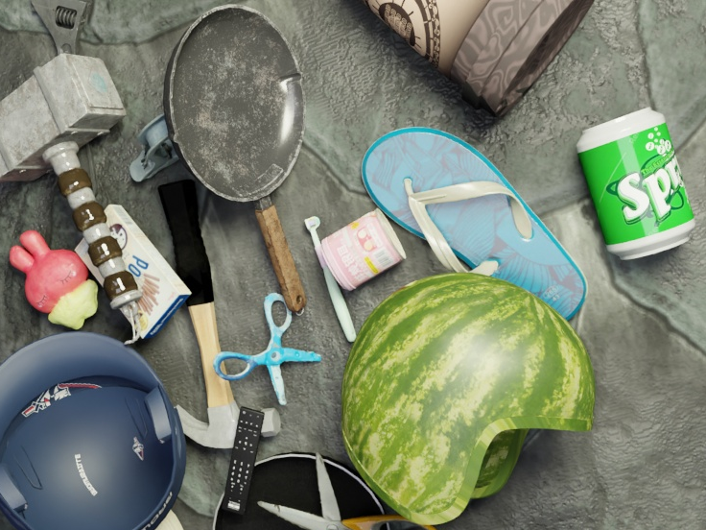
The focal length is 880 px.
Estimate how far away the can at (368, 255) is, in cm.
99.8
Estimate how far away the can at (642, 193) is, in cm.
90.8
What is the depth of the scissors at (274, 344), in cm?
105.0
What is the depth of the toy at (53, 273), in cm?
110.7
